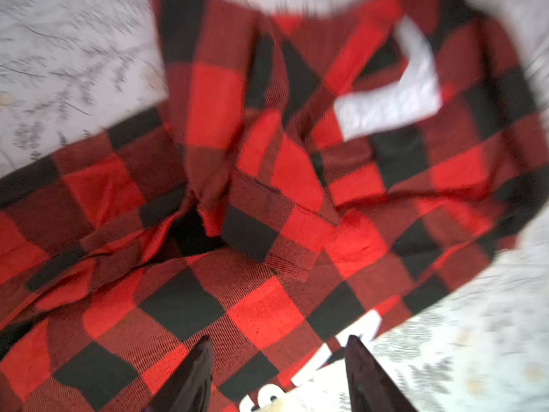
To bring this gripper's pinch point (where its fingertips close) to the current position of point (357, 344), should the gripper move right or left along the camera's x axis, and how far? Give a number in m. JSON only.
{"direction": "right", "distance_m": 0.029}

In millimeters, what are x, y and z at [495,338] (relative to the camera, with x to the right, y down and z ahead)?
(202, 113, 199)

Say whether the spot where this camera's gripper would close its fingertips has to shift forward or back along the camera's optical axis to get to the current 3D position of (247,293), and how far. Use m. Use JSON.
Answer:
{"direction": "forward", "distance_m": 0.057}

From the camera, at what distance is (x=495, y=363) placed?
0.199 m

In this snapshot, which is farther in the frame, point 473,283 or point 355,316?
point 473,283

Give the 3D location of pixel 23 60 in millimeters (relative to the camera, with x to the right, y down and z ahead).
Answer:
(-180, -98, 175)

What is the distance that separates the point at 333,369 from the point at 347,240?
0.366 feet

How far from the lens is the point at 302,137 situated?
0.538 feet

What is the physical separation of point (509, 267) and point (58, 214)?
36.6 centimetres

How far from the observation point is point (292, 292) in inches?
6.14

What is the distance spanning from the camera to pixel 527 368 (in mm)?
201

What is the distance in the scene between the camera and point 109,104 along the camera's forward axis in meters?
0.178

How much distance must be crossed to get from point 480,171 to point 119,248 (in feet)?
0.881

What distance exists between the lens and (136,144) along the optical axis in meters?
0.170

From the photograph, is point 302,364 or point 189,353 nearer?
point 189,353

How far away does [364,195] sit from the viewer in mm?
169

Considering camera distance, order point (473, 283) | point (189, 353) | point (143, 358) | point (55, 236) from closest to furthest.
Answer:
point (189, 353) → point (143, 358) → point (55, 236) → point (473, 283)

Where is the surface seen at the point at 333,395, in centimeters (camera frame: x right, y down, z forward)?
(5.1, 15.3, 19.1)

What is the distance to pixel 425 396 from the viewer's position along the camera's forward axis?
0.196 metres

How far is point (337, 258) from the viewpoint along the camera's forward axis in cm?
16.2

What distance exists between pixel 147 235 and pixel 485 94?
263 mm

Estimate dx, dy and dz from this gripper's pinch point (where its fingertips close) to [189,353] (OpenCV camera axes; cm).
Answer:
(-3.2, -0.6, -1.2)

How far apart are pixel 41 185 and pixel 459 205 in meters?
0.303

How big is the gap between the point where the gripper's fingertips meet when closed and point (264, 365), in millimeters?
80

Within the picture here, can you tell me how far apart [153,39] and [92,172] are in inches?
4.01

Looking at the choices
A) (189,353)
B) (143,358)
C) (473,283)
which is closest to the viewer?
(189,353)

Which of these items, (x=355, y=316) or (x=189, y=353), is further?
(x=355, y=316)
